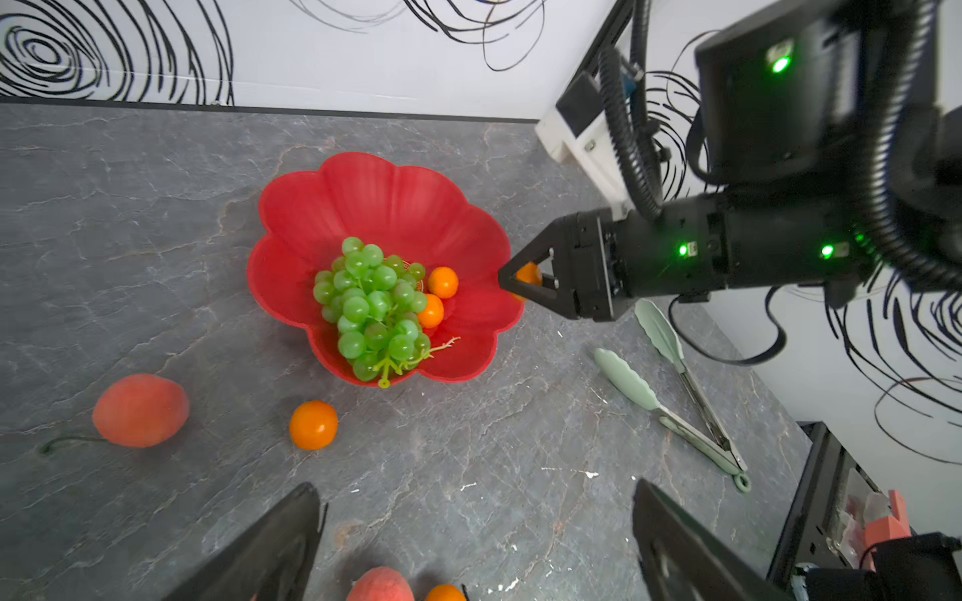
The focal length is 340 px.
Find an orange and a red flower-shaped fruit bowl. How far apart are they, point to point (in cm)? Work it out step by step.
Orange: at (315, 416), depth ≈ 24.2 cm
Red flower-shaped fruit bowl: at (402, 207), depth ≈ 39.3 cm
Gap in the image plane ≈ 18.3 cm
Depth gap = 39.3 - 24.2 = 15.1 cm
Distance = √(gap in the image plane² + depth gap²) = √(18.3² + 15.1²) = 23.7 cm
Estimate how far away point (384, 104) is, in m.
0.53
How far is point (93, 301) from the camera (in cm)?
24.7
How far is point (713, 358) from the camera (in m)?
0.52
